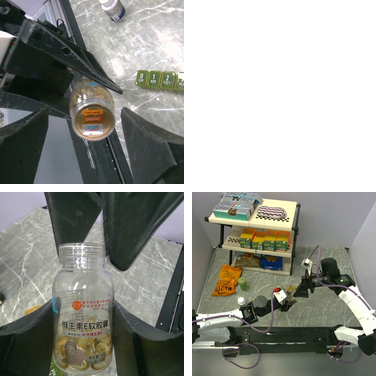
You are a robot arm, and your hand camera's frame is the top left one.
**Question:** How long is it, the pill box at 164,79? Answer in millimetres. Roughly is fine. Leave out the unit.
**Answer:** 40

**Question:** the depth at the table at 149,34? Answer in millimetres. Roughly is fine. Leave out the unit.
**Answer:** 408

